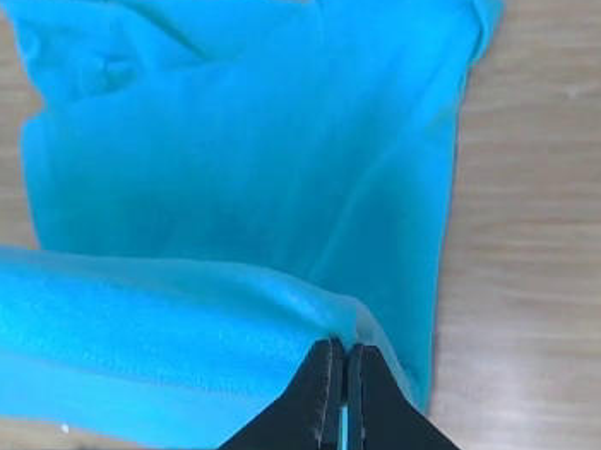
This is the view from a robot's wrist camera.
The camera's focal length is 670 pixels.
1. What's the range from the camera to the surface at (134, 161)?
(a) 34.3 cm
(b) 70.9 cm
a
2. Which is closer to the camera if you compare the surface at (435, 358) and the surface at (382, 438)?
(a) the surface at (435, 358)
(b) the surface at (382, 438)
b
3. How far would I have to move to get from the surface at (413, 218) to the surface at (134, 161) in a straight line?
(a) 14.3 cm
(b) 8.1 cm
a
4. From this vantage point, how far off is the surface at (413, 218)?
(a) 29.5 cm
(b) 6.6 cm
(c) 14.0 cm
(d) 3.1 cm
a
